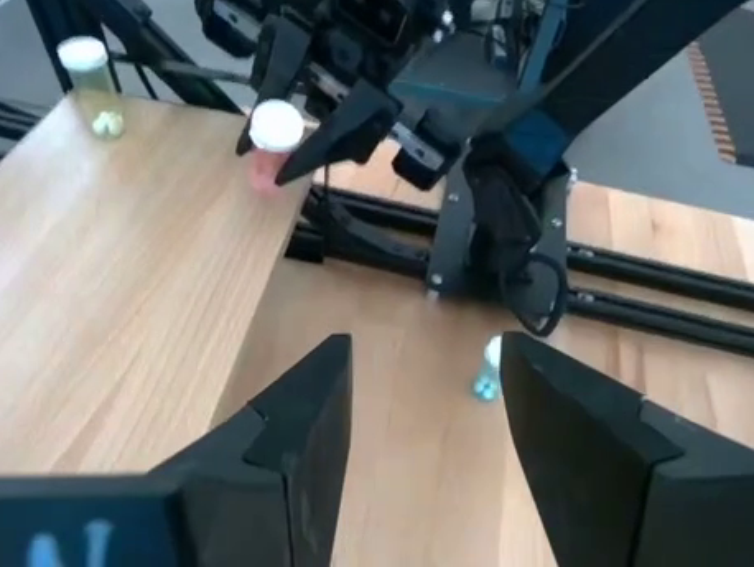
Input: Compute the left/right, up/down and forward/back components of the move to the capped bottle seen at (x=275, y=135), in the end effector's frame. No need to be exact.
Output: 0.07 m left, 0.02 m up, 0.20 m forward
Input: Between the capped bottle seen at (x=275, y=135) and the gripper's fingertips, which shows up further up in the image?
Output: the capped bottle seen at (x=275, y=135)
